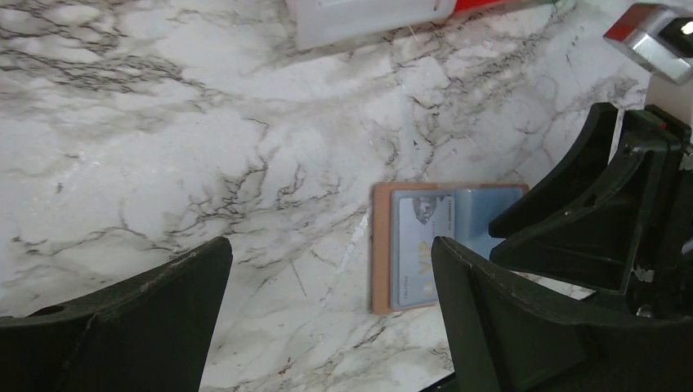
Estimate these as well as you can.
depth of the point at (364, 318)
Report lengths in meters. Approx. 0.284 meters.
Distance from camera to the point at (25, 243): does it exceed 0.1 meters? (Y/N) Y.
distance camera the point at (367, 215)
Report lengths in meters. Approx. 0.278 meters.
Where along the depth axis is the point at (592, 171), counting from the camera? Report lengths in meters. Approx. 0.248 meters.
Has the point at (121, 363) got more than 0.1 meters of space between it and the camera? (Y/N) N.
